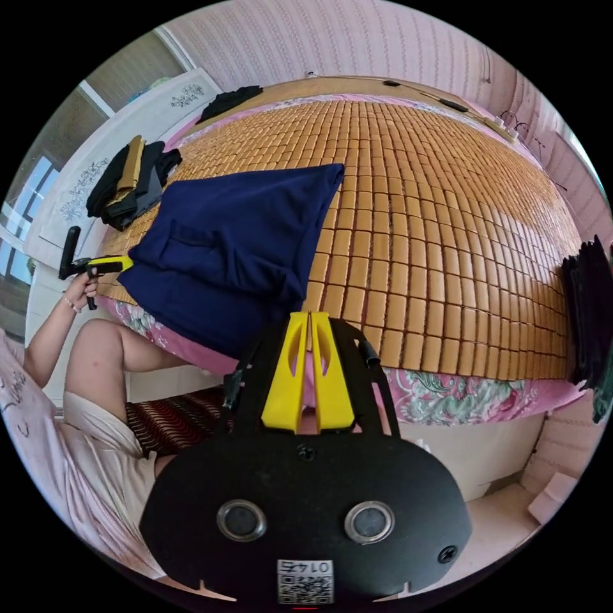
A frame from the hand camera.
Q: What distance separates the spot at <236, 236> from pixel <168, 257>, in centimetres? Answer in JSON.
A: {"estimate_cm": 17.0}
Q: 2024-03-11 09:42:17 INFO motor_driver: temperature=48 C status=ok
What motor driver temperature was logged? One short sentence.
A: The logged motor driver temperature was 48 C.
Q: depth of the spot at <236, 236>
Give it in centimetres. Answer in JSON.
A: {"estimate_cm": 25.4}
Q: Check whether the distance from the camera to pixel <197, 229> is below 55 centimeters. Answer in JSON.
A: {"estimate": true}
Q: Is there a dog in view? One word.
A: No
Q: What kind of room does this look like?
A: a bedroom
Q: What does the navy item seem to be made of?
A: fabric
